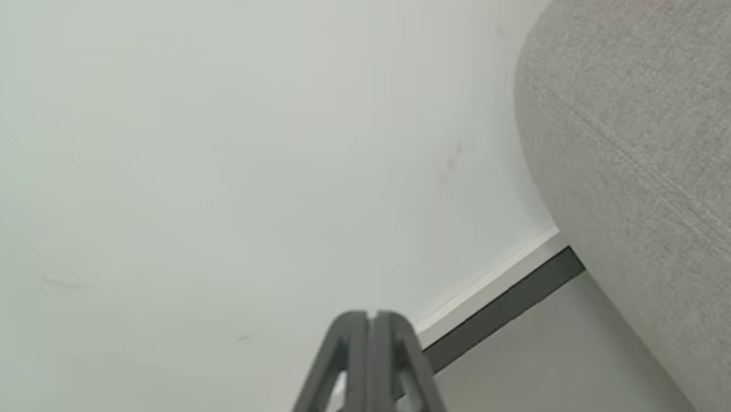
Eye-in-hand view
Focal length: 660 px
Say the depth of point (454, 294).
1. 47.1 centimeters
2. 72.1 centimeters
2
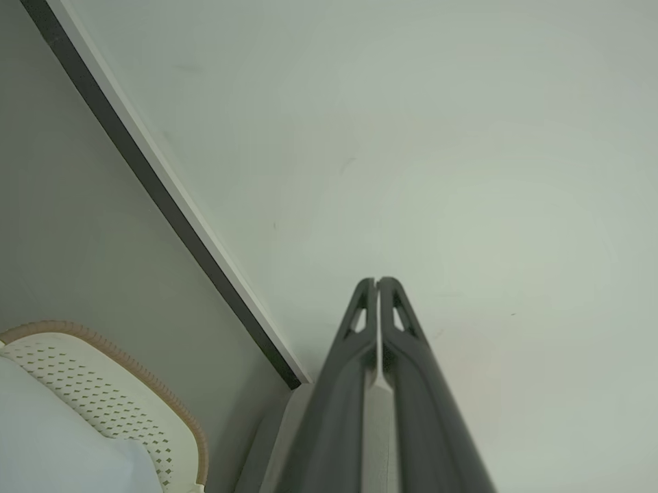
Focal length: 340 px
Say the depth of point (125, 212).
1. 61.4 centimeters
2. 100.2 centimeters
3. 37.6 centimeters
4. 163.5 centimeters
1
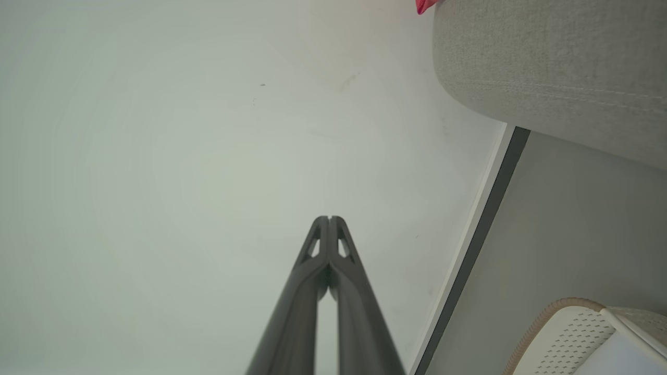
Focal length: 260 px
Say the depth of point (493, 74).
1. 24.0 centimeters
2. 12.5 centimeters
1
